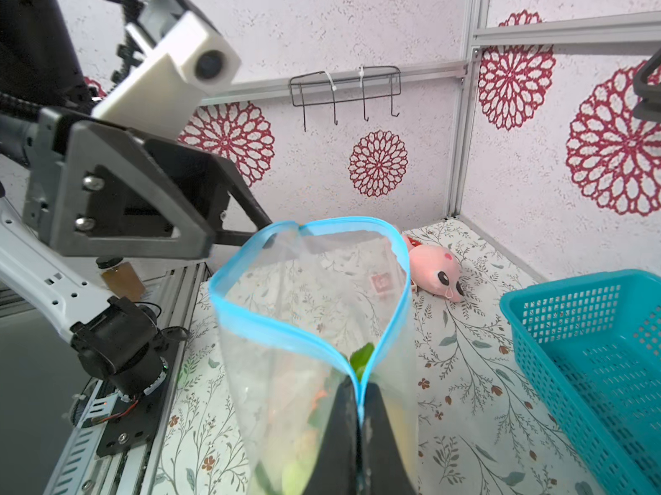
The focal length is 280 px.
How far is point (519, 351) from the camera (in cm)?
42.0
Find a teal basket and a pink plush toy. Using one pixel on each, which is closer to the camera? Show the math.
Teal basket: pixel (645, 372), depth ≈ 42.1 cm
Pink plush toy: pixel (433, 262), depth ≈ 53.5 cm
Compare the depths: 42.1 < 53.5
Closer to the camera: teal basket
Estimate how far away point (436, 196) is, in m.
0.864
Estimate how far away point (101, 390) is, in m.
0.464
